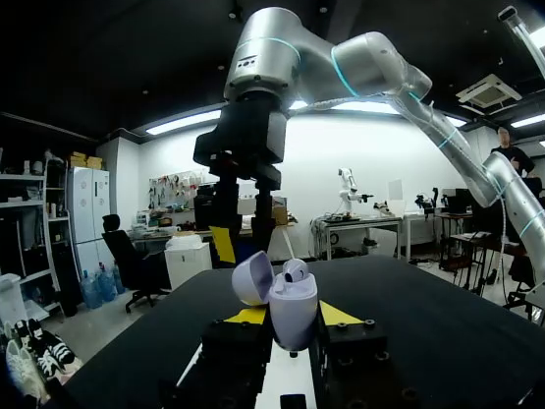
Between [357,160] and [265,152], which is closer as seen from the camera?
[265,152]

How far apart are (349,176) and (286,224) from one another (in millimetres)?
1091

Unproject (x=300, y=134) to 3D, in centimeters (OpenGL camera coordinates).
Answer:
(43.6, 114.3, -320.6)

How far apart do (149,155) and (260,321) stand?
426.0 centimetres

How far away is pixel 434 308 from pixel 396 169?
3.337m

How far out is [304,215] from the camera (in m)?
3.095

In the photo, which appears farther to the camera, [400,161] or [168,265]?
[400,161]

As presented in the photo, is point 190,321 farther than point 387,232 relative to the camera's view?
No

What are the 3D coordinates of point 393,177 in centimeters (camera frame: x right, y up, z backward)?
(195.6, 48.8, -297.4)

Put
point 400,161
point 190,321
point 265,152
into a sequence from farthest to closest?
point 400,161 → point 190,321 → point 265,152

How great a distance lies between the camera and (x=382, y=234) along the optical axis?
2.685 m

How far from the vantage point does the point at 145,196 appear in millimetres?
3375

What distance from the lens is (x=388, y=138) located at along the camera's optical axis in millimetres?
3039

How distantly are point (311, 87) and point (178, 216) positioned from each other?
3.377 metres

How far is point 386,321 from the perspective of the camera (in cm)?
26.0

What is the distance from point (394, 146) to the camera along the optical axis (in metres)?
3.013

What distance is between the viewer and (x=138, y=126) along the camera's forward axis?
9.619 feet

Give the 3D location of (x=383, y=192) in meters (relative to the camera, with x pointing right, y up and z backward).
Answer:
(1.756, 0.229, -2.976)

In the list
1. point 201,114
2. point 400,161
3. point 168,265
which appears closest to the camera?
point 168,265

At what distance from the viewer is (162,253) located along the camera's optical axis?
210.3cm

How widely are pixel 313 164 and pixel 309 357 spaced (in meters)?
3.095

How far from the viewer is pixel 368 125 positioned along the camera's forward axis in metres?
3.100

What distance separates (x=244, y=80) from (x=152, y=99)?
3778 millimetres
